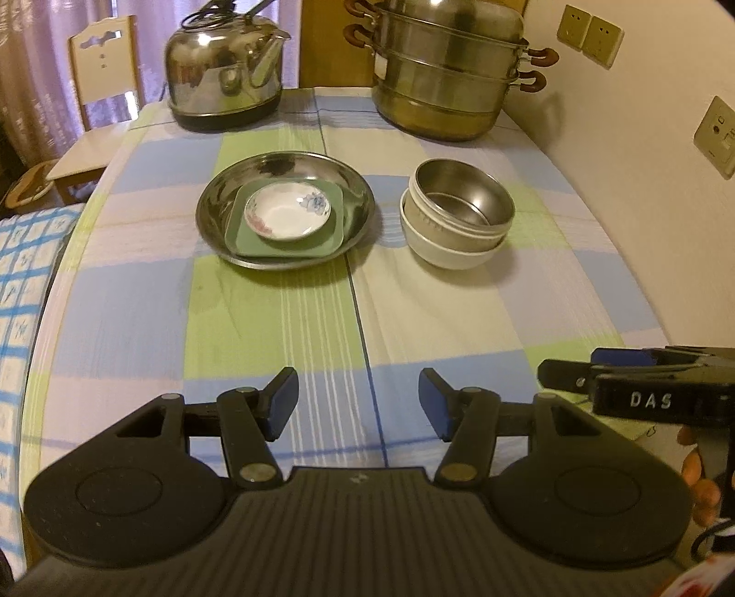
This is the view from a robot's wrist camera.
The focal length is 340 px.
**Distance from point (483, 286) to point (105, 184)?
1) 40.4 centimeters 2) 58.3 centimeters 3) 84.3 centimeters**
2

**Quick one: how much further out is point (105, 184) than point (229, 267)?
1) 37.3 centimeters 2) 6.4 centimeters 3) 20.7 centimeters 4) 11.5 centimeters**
2

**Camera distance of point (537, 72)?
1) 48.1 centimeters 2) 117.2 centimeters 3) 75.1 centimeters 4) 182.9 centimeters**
1

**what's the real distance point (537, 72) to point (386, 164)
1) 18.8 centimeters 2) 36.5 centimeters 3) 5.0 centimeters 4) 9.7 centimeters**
2

